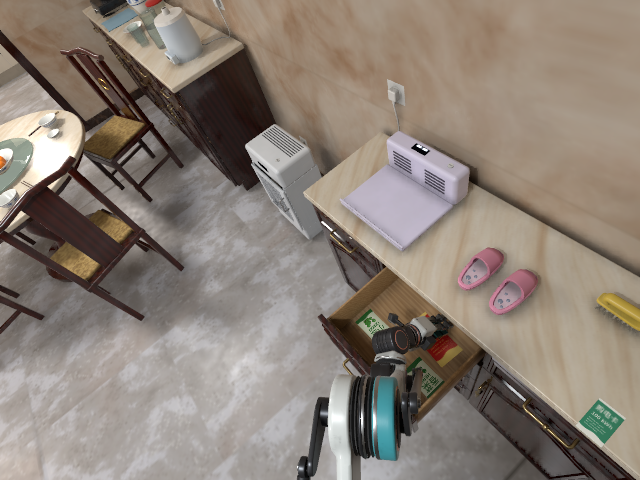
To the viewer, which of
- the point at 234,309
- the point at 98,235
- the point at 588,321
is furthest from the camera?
the point at 234,309

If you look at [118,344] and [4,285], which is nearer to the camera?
[118,344]

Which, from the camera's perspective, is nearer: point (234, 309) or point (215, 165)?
point (234, 309)

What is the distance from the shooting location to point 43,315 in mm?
2451

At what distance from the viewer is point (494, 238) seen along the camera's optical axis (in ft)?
3.555

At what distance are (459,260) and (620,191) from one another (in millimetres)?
402

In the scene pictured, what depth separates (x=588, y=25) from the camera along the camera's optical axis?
676mm

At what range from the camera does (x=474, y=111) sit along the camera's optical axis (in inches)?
40.53

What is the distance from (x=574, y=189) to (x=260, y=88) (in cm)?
184.0

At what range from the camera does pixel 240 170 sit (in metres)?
2.505

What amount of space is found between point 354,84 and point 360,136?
10.98 inches

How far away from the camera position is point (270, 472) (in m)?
1.609

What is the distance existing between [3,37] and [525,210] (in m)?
4.000

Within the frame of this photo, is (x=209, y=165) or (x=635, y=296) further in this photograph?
(x=209, y=165)

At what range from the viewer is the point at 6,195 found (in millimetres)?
1901

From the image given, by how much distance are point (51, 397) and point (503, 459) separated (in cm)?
234.6

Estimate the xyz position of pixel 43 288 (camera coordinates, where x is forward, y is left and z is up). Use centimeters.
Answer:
(261.4, 196.7, -34.5)

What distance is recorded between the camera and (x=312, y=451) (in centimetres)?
49.2

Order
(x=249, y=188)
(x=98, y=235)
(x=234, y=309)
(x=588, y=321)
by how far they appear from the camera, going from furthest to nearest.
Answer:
1. (x=249, y=188)
2. (x=234, y=309)
3. (x=98, y=235)
4. (x=588, y=321)

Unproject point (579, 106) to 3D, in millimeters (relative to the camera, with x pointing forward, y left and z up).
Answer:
(786, -555, 285)

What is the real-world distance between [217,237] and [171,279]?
394mm

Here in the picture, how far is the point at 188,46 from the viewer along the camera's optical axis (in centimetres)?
198.7

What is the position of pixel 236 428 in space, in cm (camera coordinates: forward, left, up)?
(174.9, 39.7, -89.7)
